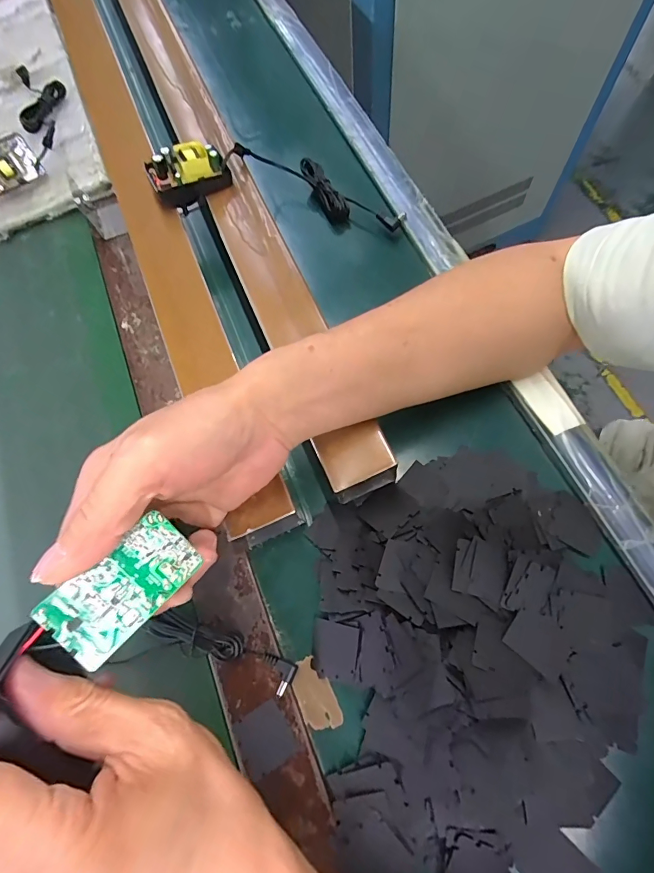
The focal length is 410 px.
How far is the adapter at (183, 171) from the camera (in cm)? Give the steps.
Opposite edges: (153, 189), (222, 155)
True size ≈ 7.0 cm
Size in pixels = √((222 − 153)² + (189 − 155)²) = 77 px
Depth = focal length × true size ÷ size in pixels = 410 × 7.0 ÷ 77 = 37.3 cm
